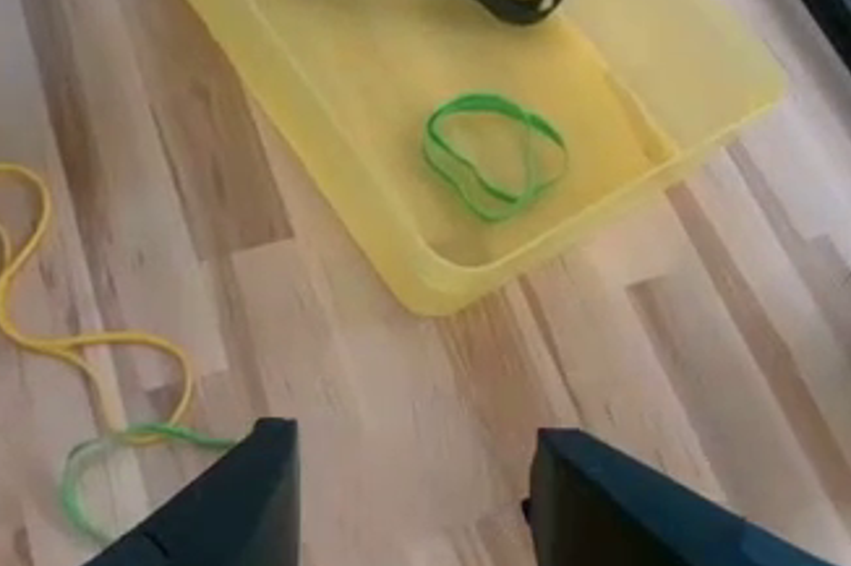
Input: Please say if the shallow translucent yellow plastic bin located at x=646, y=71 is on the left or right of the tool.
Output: right
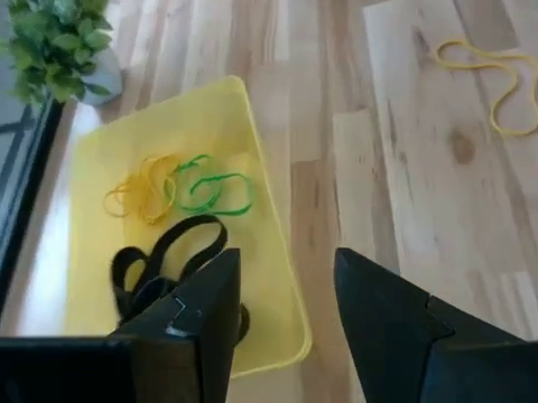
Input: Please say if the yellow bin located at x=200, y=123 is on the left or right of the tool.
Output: left
